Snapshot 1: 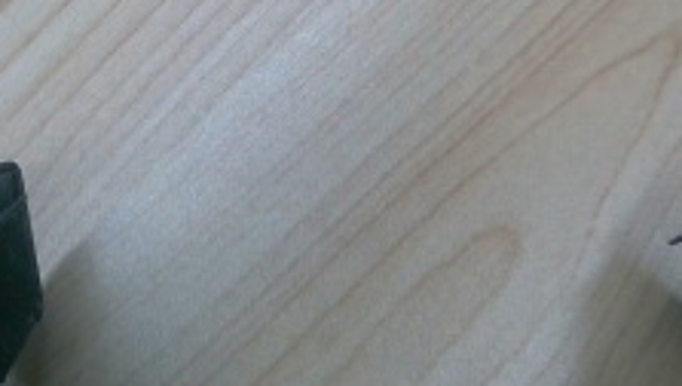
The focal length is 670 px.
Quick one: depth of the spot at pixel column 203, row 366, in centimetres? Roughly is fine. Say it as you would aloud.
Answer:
nine centimetres
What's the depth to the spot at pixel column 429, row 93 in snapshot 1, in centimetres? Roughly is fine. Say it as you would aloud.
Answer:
eleven centimetres
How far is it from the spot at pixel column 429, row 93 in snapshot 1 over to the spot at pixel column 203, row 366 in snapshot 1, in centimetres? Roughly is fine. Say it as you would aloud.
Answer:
six centimetres
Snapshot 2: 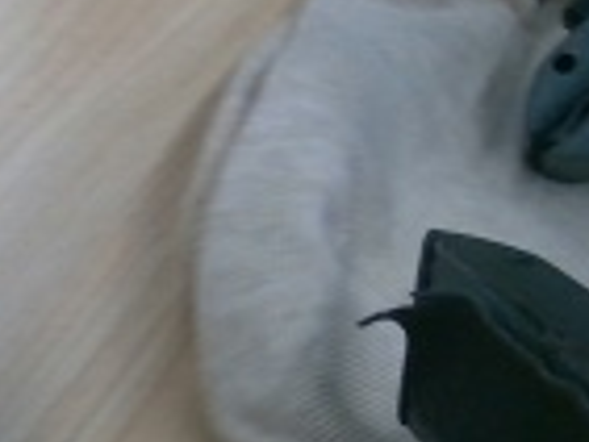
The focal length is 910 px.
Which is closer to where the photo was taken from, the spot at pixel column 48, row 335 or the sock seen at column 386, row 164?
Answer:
the spot at pixel column 48, row 335
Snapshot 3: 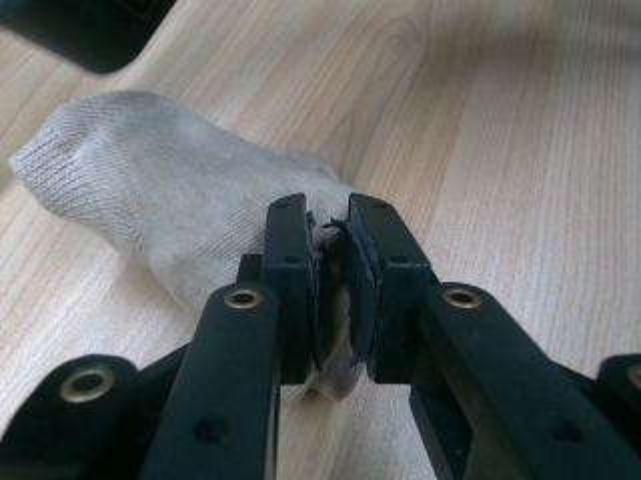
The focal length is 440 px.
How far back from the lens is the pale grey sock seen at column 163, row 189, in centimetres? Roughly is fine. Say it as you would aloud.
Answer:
ten centimetres
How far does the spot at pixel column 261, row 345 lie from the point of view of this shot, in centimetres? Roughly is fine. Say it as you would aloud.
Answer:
six centimetres
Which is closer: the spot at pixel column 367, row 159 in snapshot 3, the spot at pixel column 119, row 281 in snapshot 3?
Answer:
the spot at pixel column 119, row 281 in snapshot 3
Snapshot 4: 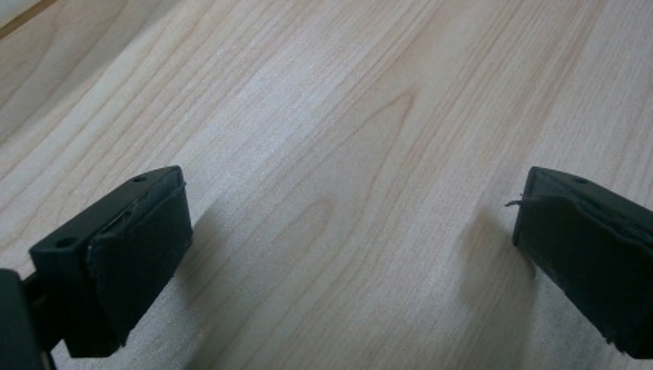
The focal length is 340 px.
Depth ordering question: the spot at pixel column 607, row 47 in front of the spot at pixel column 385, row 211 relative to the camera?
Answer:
no
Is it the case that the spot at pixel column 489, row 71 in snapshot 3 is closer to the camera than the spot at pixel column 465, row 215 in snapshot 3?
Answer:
no
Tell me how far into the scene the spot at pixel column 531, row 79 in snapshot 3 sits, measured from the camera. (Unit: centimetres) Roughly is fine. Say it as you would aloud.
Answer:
eighteen centimetres
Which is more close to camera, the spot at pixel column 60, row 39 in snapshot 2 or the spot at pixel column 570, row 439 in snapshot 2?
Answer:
the spot at pixel column 570, row 439 in snapshot 2
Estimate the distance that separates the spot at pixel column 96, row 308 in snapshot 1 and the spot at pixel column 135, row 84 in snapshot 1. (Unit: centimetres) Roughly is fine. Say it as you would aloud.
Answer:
four centimetres
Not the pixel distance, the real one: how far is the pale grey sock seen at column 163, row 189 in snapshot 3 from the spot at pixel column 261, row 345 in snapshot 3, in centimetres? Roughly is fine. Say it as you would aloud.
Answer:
six centimetres
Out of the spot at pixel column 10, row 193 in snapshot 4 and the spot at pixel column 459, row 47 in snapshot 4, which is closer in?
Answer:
the spot at pixel column 10, row 193 in snapshot 4
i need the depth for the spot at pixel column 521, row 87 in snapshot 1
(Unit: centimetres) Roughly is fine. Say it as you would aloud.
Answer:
eleven centimetres
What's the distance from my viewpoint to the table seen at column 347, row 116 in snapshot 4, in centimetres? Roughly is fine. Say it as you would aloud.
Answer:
eleven centimetres
